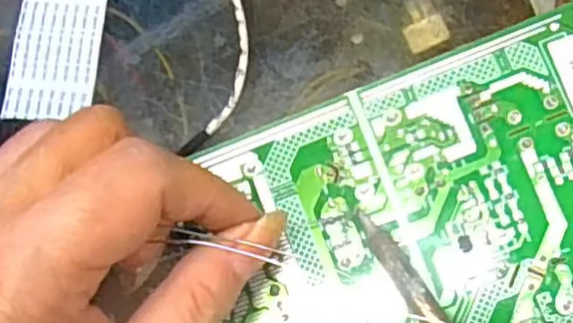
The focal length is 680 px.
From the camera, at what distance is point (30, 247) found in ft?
0.56

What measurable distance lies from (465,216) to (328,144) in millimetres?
52

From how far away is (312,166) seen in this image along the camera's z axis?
0.23 meters

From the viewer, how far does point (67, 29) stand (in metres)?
0.28

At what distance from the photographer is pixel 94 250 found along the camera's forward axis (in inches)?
6.92

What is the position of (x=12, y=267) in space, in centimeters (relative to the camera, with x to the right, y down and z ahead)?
(-6.3, 2.5, 16.9)

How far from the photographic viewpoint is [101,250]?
17.7cm

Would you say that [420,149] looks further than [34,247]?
Yes

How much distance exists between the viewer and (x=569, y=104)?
0.711 ft

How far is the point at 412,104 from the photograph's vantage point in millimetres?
228

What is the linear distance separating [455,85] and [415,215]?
0.153 feet

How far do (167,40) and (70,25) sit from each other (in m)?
0.04

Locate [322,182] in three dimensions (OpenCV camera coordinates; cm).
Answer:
(1.2, 0.7, 22.9)

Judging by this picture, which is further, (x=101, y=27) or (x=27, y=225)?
(x=101, y=27)

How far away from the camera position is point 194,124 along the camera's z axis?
263 mm

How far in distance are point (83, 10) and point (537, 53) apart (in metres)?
0.17

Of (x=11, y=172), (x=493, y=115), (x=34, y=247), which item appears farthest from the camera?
(x=493, y=115)

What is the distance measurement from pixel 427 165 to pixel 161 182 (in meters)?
0.09

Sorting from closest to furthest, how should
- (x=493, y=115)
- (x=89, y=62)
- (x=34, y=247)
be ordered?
(x=34, y=247) < (x=493, y=115) < (x=89, y=62)

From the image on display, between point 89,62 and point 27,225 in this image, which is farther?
point 89,62

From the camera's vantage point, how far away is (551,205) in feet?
0.69

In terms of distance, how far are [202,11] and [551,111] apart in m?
0.14

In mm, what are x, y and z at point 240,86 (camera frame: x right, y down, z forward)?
(-16, -27, 260)
